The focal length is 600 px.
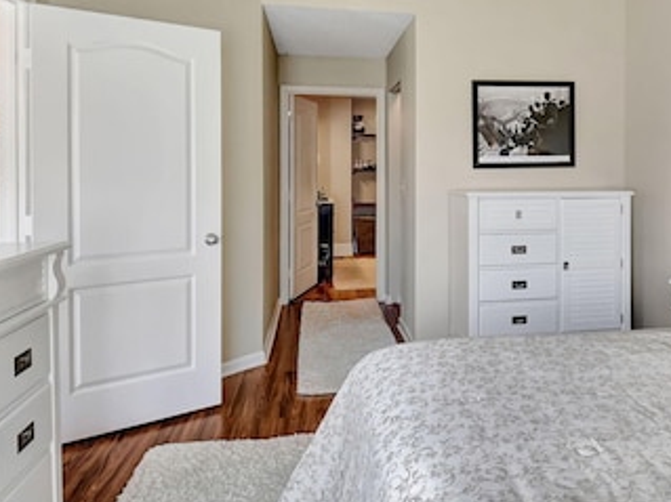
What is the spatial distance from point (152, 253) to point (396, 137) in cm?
266

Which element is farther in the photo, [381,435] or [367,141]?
[367,141]

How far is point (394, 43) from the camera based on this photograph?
467 centimetres

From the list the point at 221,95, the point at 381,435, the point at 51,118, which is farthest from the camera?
the point at 221,95

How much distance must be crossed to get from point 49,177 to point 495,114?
246 centimetres

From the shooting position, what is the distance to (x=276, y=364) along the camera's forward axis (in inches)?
163

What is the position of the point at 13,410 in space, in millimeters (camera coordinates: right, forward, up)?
(-827, 1886, -414)

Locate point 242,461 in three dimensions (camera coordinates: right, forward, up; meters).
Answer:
(-0.36, 2.80, -0.88)

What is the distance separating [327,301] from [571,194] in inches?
121

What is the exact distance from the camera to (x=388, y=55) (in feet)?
17.4

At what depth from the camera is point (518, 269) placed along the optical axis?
3428mm

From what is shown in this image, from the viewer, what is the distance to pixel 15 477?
1.91 m

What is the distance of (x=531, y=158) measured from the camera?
3.81 m

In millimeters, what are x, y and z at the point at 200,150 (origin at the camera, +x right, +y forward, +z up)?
(-662, 3296, 533)

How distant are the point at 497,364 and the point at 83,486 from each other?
192cm

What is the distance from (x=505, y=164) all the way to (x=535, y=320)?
1043 mm

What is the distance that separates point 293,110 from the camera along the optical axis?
5.86 metres

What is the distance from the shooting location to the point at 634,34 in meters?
3.61

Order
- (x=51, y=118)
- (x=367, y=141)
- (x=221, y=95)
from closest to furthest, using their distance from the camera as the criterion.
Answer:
(x=51, y=118), (x=221, y=95), (x=367, y=141)

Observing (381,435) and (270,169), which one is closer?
(381,435)

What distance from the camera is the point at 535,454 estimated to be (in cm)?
112

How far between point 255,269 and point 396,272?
2036mm
